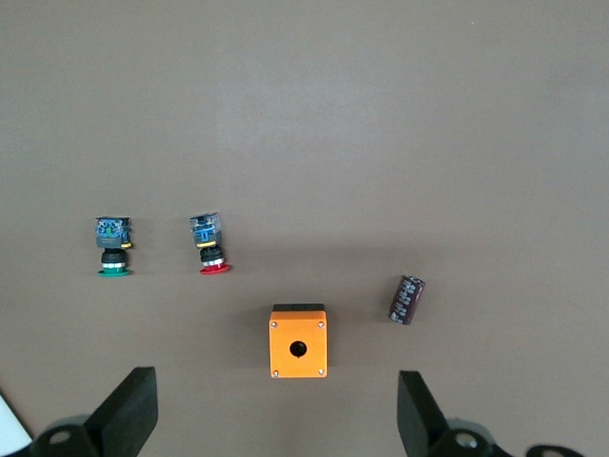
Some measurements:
[INFO] the spot at pixel (460,314) camera distance: 0.58 m
[INFO] the spot at pixel (321,108) depth value: 0.54 m
[INFO] distance camera to the spot at pixel (211,327): 0.58 m
